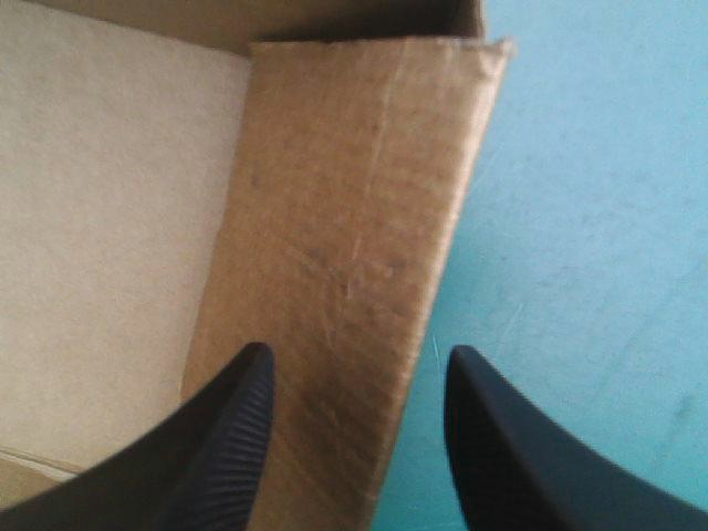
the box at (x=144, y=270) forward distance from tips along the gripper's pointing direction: 9 centimetres
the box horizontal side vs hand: Left
